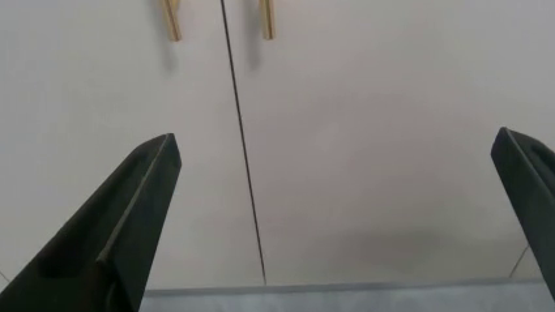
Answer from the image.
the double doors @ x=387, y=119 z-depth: 45.4 cm.
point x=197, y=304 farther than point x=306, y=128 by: 34.8 cm.
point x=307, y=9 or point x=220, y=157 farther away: Point x=220, y=157.
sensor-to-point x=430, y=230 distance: 59.7 cm.
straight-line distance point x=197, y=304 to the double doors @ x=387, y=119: 55.3 cm.
